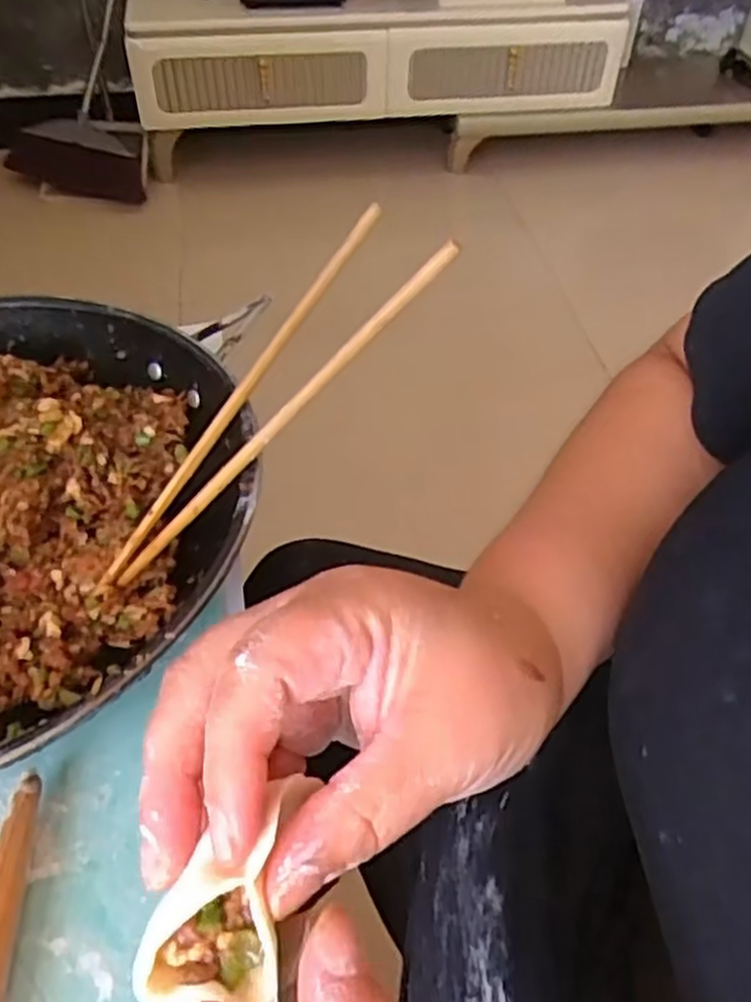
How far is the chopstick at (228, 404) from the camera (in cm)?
41.1
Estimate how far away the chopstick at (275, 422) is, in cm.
37.5
